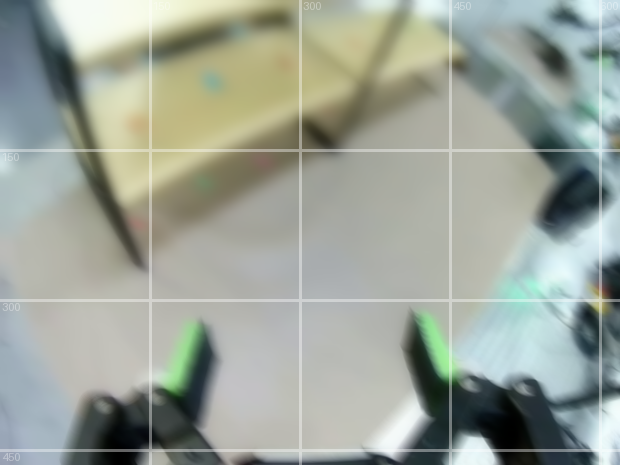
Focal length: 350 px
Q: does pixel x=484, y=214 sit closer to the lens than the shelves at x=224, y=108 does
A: Nope
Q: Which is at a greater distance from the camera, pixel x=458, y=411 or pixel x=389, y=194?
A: Pixel x=389, y=194
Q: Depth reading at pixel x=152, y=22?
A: Roughly 8.1 in
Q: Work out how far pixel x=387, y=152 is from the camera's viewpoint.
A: Roughly 27.2 in
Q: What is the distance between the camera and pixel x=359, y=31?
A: Roughly 23.8 in
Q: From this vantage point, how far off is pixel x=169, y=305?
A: Roughly 18.0 in
